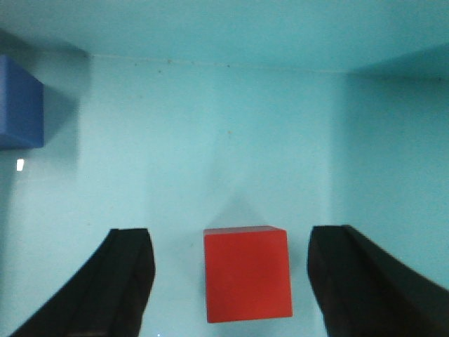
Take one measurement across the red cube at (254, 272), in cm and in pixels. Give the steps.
Real size ≈ 3.5 cm
Edges: (206, 276), (288, 270)
Apparent size = sqrt((288 - 206)^2 + (276 - 270)^2) = 82 px
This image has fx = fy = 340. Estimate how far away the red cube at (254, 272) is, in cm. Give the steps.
Distance from the camera = focal length * real size / apparent size = 340 * 3.5 / 82 = 14.5 cm
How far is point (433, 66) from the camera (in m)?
0.192
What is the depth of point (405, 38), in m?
0.165
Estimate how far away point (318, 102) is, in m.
0.199
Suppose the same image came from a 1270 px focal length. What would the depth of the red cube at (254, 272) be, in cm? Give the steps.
Distance from the camera = focal length * real size / apparent size = 1270 * 3.5 / 82 = 54.2 cm
